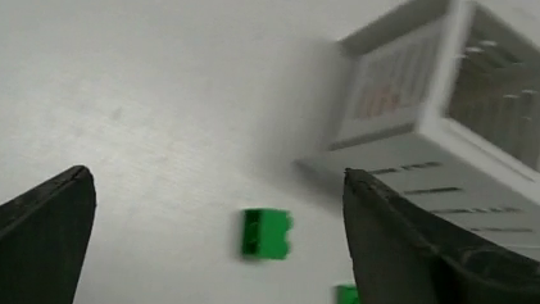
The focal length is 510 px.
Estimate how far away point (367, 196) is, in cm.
12.1
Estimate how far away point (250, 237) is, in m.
0.34
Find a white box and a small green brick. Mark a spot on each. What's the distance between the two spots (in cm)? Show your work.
White box: pixel (491, 127), depth ≈ 32.9 cm
Small green brick: pixel (266, 226), depth ≈ 31.9 cm
Difference across the image ≈ 16.2 cm
Depth difference = 32.9 − 31.9 = 1.0 cm
Distance = √(difference across the image² + depth difference²) = √(16.2² + 1.0²) = 16.2 cm
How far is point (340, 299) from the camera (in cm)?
35.9
